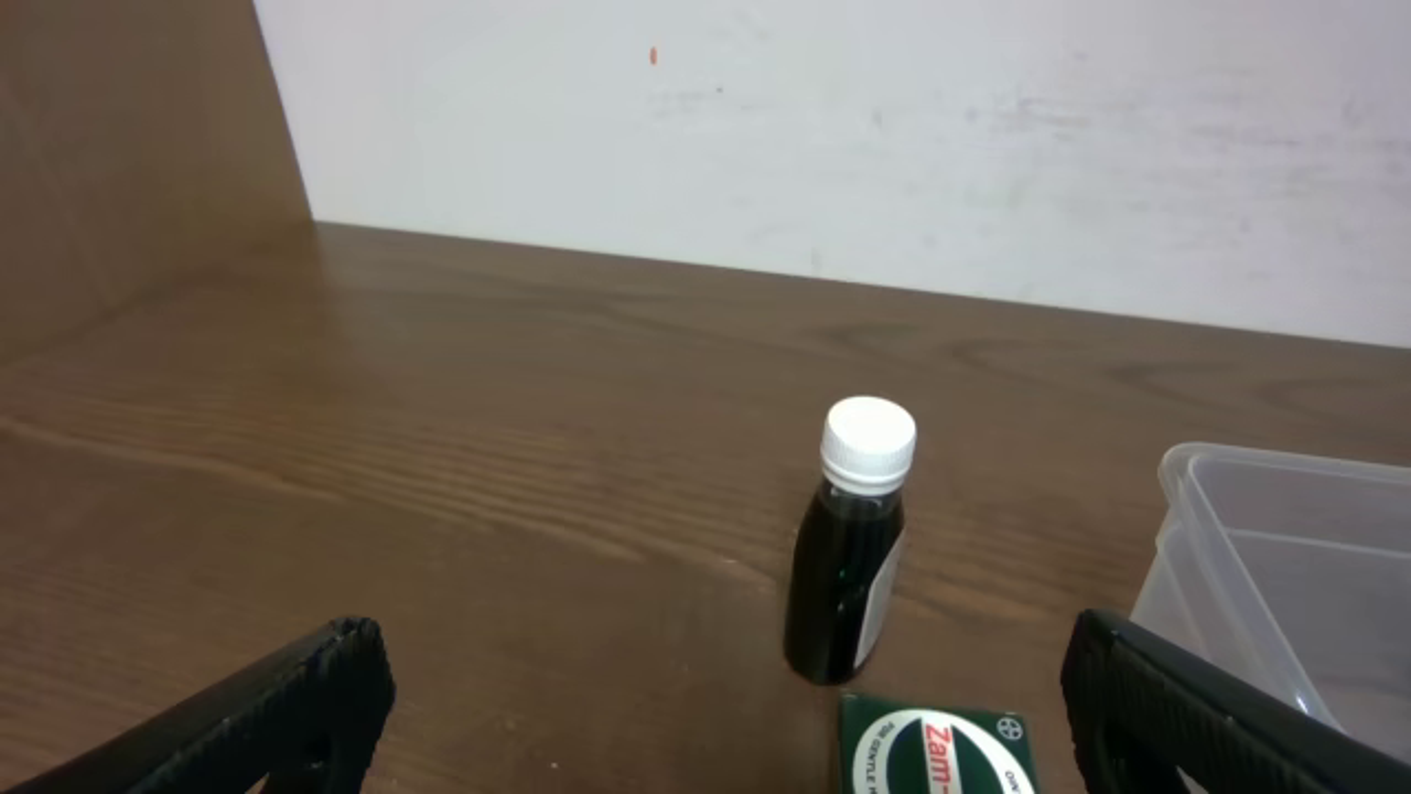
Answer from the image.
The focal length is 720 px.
> Considering only the image's vertical axis, to reach the container at (1319, 548), which way does the white cap at (869, 428) need to move?
down
> Quick one: the white cap at (869, 428) narrower than 2 inches? Answer yes or no.
yes
> Left or right: which way does the container at (1319, 548) travel to reach the white cap at (869, 428) in this shot?
left
> When the dark bottle is moved to the green Zam-Buk box at (913, 750), is the motion up or down in the image?
down
> To get the green Zam-Buk box at (913, 750) over to the container at (1319, 548), would it have to go right or left in the image?
right
> Compared to the dark bottle, is the container at (1319, 548) more to the left or to the right in this photo?
right
